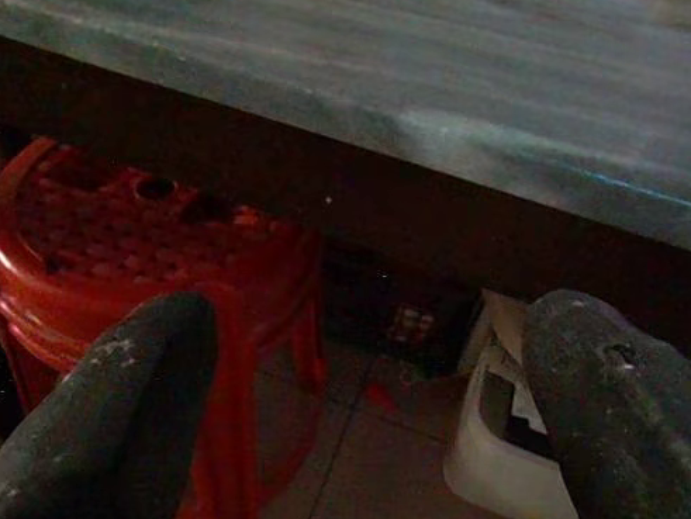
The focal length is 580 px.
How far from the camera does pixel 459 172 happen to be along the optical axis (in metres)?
0.20

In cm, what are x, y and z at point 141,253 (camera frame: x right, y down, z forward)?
(-16.4, -0.4, 45.8)

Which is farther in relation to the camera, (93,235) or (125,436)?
(93,235)

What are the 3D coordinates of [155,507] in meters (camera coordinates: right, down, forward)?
(-0.023, 0.030, 0.068)

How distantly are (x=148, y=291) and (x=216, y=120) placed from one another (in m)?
0.24

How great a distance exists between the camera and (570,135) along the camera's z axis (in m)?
0.20

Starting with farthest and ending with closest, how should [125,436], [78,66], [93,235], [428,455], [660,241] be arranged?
[428,455]
[93,235]
[78,66]
[660,241]
[125,436]

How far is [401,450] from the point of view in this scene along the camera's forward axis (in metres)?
0.84

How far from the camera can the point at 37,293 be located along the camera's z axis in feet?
1.43

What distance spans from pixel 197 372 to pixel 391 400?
0.84 metres

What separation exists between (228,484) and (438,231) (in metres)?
0.49

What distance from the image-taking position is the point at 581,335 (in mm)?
83

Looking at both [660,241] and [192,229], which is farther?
[192,229]

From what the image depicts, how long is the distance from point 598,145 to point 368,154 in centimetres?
7.7

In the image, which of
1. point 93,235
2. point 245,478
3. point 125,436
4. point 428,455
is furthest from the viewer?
point 428,455

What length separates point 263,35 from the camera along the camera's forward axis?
0.22 m

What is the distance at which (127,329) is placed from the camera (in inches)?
3.04

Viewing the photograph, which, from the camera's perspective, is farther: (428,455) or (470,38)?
(428,455)

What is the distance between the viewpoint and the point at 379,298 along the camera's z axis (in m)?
0.89

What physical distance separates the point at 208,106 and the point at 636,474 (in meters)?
0.19

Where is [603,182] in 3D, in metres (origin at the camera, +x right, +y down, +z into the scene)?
(0.081, -0.024, 0.183)

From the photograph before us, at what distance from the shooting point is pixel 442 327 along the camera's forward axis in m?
0.89

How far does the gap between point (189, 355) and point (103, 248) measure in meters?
0.41
